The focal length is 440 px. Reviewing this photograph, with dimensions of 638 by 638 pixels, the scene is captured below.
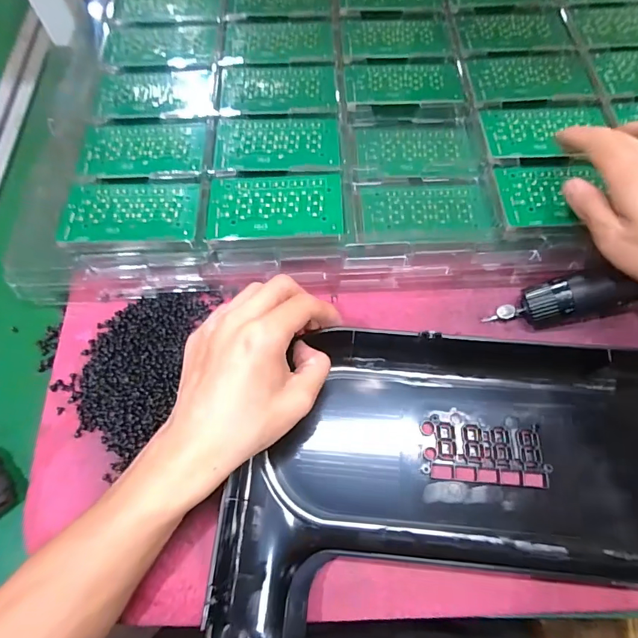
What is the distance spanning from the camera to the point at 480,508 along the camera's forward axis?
0.299 meters

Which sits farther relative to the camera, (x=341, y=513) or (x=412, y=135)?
(x=412, y=135)

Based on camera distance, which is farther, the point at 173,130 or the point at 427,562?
the point at 173,130

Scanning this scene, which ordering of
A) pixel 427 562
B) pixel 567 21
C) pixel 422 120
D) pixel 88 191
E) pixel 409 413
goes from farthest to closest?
1. pixel 567 21
2. pixel 422 120
3. pixel 88 191
4. pixel 409 413
5. pixel 427 562

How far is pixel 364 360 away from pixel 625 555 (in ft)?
0.684

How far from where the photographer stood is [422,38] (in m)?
0.436

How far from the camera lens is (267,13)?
450mm

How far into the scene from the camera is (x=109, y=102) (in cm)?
40.0

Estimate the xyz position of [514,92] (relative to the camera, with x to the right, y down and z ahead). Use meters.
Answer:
(0.178, -0.206, 0.401)

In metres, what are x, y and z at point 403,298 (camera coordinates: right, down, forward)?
(0.070, -0.017, 0.364)

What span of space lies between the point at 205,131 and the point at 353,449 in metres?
0.294

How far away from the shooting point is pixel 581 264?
1.147 feet

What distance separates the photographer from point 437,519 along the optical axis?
29.5 centimetres

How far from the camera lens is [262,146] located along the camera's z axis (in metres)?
0.380

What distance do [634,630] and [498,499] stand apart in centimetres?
34.4

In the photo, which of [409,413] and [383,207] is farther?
[383,207]

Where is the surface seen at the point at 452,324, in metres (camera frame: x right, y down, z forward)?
(0.107, 0.005, 0.353)

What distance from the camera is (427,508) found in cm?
29.7

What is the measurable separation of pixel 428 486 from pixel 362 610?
88mm

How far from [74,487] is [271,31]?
443 millimetres

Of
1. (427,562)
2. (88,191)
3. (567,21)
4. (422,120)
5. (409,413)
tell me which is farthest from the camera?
(567,21)

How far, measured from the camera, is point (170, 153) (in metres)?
0.377

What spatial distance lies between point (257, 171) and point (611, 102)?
32.1 centimetres
